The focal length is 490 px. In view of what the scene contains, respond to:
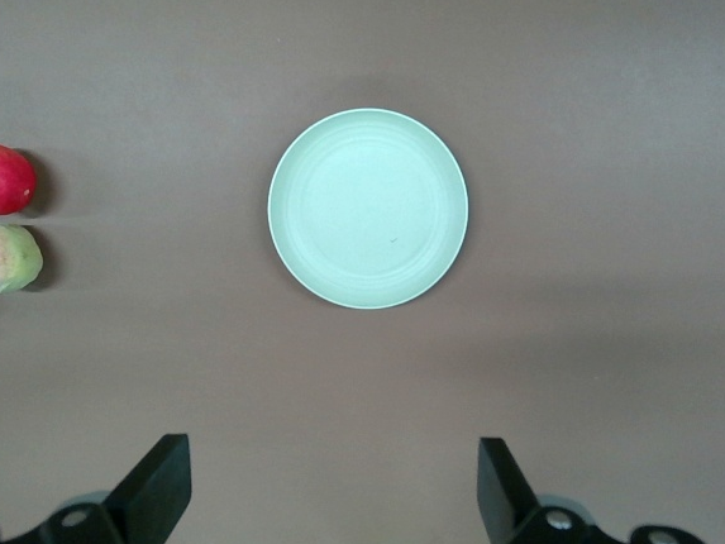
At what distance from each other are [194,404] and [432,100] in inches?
18.61

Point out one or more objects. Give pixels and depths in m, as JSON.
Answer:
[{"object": "green plate", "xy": [368, 210], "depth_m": 0.571}]

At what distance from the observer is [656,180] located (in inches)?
21.96

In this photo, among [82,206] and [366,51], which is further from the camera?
[82,206]

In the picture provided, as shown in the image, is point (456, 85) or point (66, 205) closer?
point (456, 85)

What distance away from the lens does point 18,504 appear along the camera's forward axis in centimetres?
66.2

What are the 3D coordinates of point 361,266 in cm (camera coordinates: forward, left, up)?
(58.2, 0.1, 0.7)

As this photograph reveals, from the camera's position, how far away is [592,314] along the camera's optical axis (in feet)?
1.930

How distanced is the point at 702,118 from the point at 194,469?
754mm

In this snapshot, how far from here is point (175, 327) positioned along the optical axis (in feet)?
1.999

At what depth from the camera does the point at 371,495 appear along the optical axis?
0.641 metres

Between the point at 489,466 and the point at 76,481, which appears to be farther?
the point at 76,481

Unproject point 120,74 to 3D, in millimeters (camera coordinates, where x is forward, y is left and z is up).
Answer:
(557, 275, 226)

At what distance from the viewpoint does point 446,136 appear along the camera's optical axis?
0.557m

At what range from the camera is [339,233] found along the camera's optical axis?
57.6 cm

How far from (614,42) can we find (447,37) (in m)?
0.186

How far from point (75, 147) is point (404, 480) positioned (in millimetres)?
575

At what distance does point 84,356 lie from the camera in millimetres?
620
